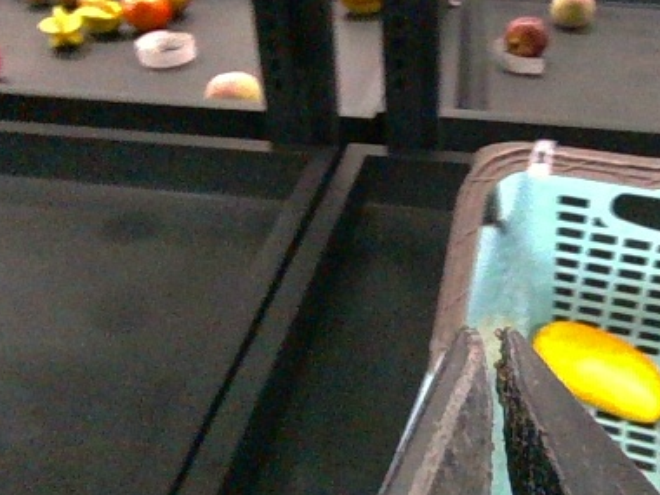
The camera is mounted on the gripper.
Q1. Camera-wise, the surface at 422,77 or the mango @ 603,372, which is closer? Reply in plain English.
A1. Closer: the mango @ 603,372

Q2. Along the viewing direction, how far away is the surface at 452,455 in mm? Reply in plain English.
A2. Roughly 78 mm from the viewpoint.

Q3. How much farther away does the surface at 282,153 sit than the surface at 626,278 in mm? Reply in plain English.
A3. Around 280 mm deeper.

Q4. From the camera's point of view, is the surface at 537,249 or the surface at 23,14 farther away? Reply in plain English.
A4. The surface at 23,14 is farther.

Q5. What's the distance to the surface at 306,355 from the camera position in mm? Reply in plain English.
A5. Somewhere near 664 mm.

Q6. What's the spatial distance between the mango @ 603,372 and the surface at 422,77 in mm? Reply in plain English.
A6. About 404 mm, straight-line.

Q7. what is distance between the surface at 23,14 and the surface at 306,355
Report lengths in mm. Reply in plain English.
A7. About 1259 mm, straight-line.

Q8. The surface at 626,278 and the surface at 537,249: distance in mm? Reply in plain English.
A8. It comes to 80 mm.

